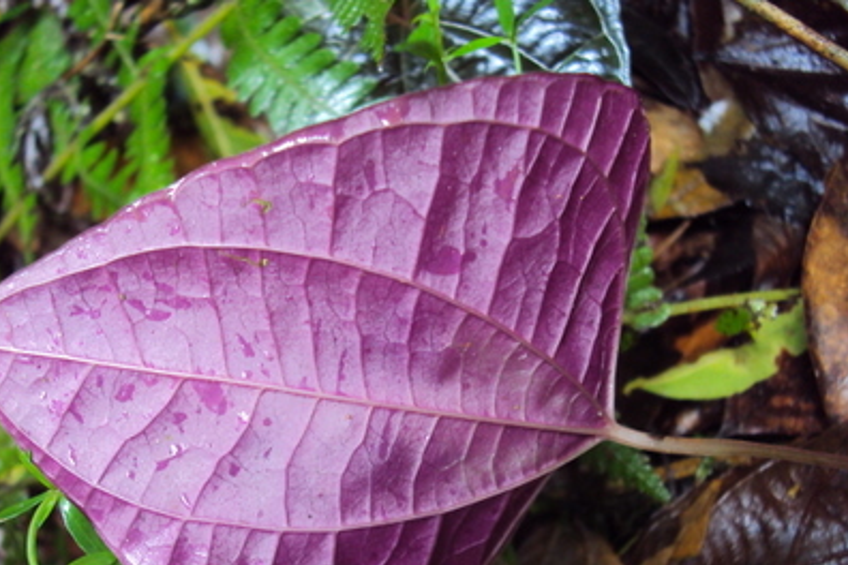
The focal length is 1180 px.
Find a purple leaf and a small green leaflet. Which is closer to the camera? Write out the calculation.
Purple leaf: pixel (330, 362), depth ≈ 14.3 cm
Small green leaflet: pixel (733, 362), depth ≈ 18.9 cm
Compare the depths: 14.3 < 18.9
Answer: purple leaf
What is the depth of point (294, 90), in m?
0.19
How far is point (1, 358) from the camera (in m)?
0.14
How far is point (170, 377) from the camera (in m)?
0.14
